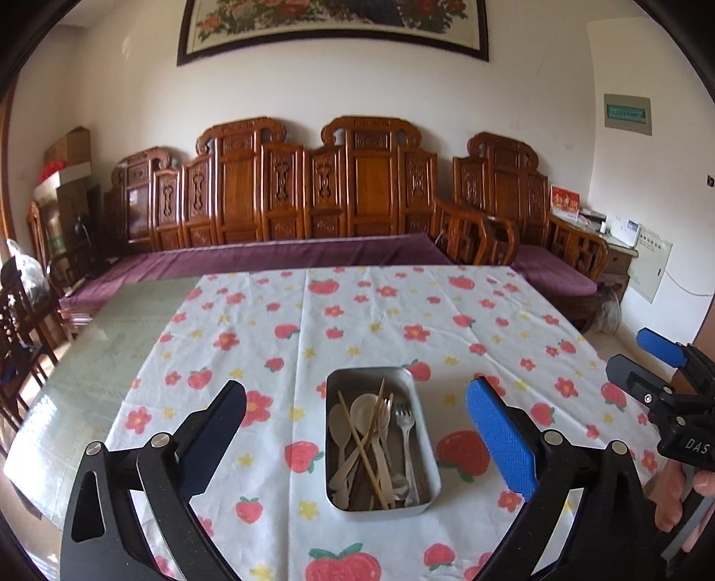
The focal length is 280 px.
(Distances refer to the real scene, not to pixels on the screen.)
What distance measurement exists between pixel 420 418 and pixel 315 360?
22.4 cm

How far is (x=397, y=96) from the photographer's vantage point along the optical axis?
1.150 meters

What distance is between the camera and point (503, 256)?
95.6 centimetres

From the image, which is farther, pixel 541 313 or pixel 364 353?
pixel 541 313

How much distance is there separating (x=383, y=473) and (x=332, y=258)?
3.131ft

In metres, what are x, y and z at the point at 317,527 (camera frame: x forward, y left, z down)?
(0.234, 0.045, 0.253)

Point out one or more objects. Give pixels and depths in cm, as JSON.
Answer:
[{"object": "flowered tablecloth", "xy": [367, 322], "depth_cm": 57.7}, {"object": "carved wooden bench", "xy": [322, 188], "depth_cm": 130.2}, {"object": "metal fork", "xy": [404, 418], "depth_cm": 35.4}, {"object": "metal tray", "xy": [426, 439], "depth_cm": 29.1}]

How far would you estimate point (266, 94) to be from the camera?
1.085 metres

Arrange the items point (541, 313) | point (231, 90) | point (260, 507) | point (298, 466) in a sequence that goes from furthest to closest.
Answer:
point (231, 90)
point (541, 313)
point (298, 466)
point (260, 507)

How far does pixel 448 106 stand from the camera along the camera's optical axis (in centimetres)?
117.9

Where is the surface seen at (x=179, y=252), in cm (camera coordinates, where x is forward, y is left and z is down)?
(124.5, 95.7, -28.0)

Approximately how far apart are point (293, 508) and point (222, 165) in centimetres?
150.9

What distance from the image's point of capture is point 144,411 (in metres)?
0.337

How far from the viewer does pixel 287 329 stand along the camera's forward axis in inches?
21.61

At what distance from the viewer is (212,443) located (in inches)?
3.00

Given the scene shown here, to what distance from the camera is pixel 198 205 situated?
49.42 inches

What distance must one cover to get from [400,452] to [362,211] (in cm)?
122.7

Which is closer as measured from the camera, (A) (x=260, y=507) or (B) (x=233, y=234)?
(A) (x=260, y=507)
